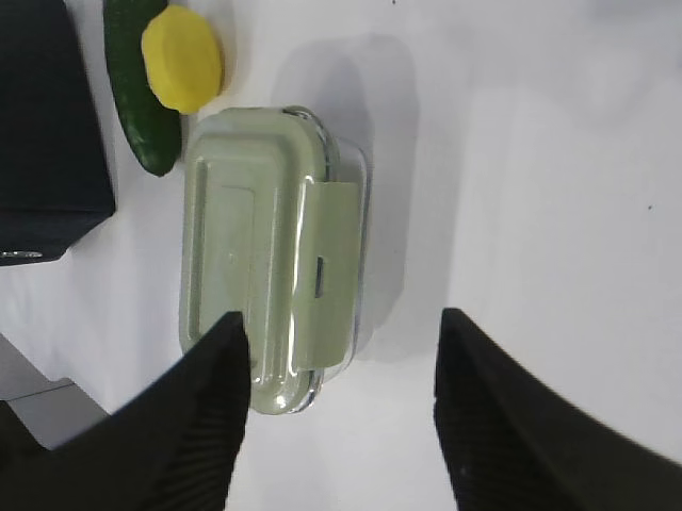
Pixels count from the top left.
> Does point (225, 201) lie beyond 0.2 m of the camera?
Yes.
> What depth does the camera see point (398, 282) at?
26.1 cm.
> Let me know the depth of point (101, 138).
46.6 cm.
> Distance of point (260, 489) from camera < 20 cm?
No.
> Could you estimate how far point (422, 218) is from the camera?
24.9 cm.
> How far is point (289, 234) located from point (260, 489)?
20.5 cm.
